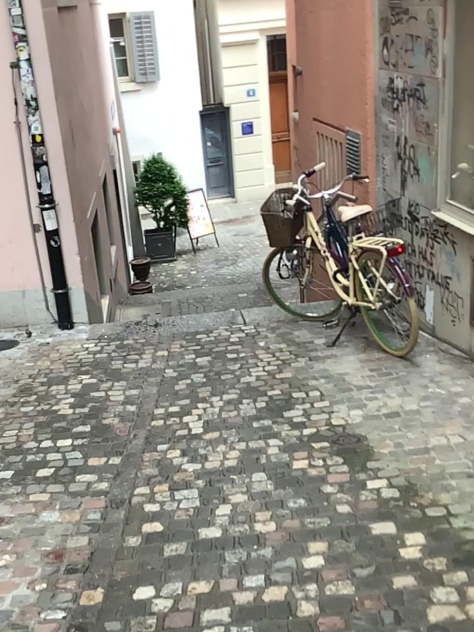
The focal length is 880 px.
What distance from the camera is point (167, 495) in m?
3.91

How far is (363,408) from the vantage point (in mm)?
4715

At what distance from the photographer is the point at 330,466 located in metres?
4.04

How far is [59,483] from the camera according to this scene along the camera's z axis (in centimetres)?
412

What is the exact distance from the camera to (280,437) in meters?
4.46

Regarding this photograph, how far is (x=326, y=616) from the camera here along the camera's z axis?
9.30 feet

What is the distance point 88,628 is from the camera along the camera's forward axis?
2899 millimetres

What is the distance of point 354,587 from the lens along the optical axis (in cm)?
300
